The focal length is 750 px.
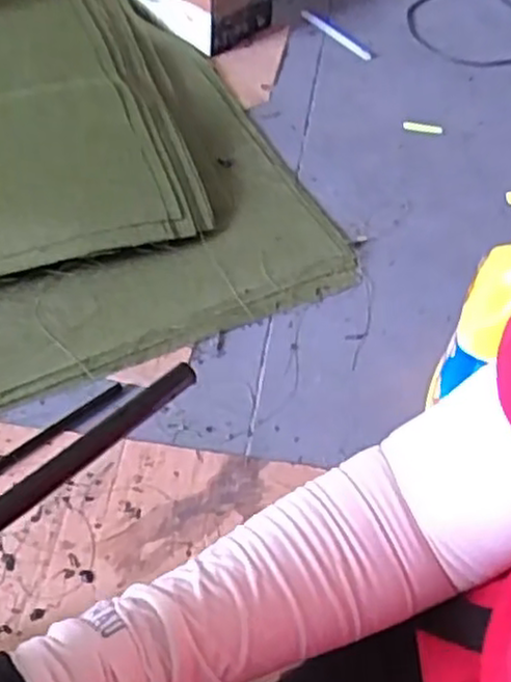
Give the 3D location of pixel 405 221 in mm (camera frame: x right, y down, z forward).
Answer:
(225, -176, 1152)

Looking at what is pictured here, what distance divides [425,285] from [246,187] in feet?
0.997

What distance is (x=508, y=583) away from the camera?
0.363 metres

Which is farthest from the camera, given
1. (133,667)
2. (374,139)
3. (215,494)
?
(374,139)

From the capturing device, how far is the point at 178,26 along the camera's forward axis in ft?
4.559

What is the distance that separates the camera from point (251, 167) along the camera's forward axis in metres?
1.182

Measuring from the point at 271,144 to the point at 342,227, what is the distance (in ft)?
0.673

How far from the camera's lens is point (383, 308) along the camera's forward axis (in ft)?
3.407

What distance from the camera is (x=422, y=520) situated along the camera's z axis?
1.176 ft

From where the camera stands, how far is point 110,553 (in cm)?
79.7

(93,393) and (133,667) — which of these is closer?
(133,667)

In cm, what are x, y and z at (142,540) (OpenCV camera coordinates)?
(-12.4, 21.9, 80.9)

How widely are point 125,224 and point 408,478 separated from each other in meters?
0.745

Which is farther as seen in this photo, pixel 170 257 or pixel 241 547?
pixel 170 257

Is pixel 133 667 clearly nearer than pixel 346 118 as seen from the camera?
Yes

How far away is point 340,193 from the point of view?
3.835 ft

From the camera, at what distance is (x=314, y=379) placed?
953 millimetres

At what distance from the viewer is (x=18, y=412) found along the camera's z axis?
35.76 inches

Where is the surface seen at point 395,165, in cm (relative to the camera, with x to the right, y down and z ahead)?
(22.0, -27.3, 121.8)

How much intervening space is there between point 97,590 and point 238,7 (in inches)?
39.94

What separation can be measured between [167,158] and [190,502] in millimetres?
536

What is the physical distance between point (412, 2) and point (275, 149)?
53.4 centimetres

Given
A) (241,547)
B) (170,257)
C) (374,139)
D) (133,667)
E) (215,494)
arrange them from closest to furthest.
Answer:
1. (133,667)
2. (241,547)
3. (215,494)
4. (170,257)
5. (374,139)
